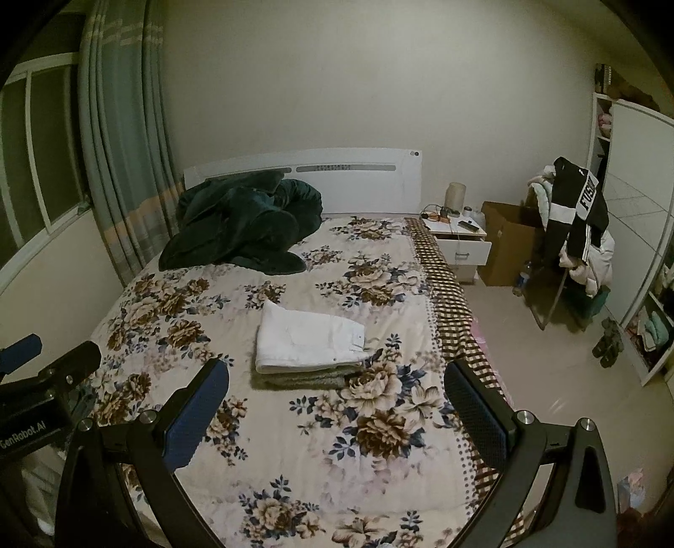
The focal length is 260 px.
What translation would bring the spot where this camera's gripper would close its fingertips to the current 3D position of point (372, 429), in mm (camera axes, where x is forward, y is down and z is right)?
(486, 346, 104)

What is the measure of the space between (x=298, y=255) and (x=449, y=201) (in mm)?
1298

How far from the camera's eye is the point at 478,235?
163.8 cm

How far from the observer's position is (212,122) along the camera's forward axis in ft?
5.104

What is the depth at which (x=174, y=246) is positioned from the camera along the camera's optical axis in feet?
4.291

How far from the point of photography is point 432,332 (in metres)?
0.880

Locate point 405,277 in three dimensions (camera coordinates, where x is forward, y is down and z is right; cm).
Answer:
(117.9, -4.3, 33.3)

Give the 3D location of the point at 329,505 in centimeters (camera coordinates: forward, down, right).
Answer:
(46.9, 53.5, -1.0)

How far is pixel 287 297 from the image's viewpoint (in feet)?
3.631

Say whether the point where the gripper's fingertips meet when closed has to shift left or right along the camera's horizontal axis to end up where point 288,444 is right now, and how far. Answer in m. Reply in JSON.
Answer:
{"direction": "left", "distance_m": 0.121}

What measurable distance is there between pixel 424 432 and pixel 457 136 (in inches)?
76.45

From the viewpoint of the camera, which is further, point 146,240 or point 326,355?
point 146,240

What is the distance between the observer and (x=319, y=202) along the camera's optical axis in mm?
1799

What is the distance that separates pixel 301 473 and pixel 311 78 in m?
2.111

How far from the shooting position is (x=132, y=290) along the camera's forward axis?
45.19 inches

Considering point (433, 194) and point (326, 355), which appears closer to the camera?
point (326, 355)

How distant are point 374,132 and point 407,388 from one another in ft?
5.479

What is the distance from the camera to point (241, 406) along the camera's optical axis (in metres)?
0.681

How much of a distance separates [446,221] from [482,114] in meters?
0.950

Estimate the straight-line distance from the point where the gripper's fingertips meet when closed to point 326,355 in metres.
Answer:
0.602

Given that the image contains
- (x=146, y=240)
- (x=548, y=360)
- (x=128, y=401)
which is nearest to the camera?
(x=128, y=401)

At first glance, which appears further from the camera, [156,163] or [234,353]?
[156,163]

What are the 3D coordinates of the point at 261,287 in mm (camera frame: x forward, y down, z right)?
(1144, 5, -323)

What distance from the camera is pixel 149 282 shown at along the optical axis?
120.1cm

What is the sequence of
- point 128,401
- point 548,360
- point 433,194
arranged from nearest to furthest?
point 128,401 → point 548,360 → point 433,194

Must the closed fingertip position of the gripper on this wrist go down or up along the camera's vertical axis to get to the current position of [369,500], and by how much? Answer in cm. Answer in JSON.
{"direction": "down", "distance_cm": 48.4}

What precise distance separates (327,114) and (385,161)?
0.540 metres
